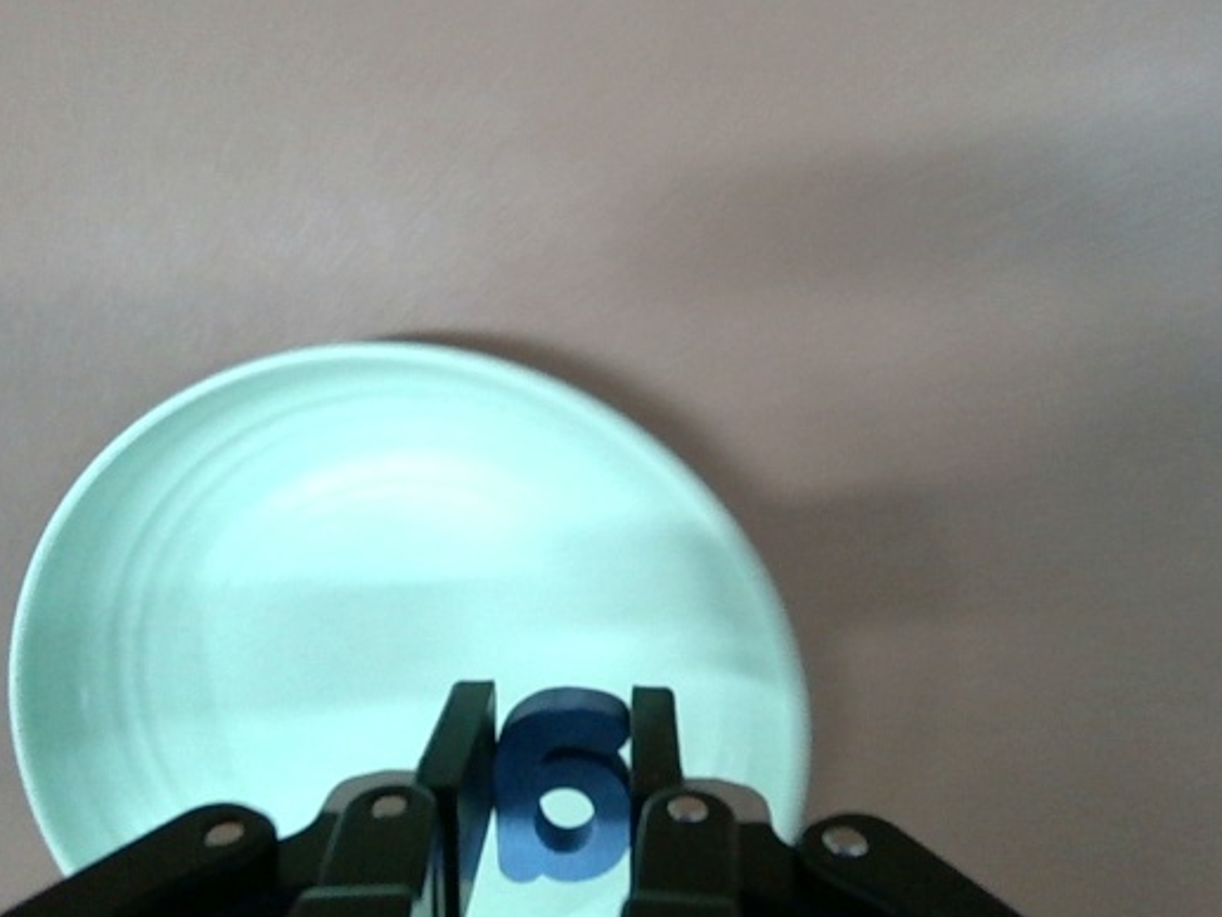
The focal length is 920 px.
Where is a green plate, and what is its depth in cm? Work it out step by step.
Position in the image: (339, 531)
Edges: (18, 617), (768, 578)
Span in pixels = √((768 − 18)² + (617 − 578)²) = 751 px
True span ≈ 18.5 cm
Depth = focal length × true span ÷ span in pixels = 920 × 18.5 ÷ 751 = 22.7 cm
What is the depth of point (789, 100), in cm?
21.8
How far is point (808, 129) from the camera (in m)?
0.219
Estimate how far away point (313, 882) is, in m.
0.107
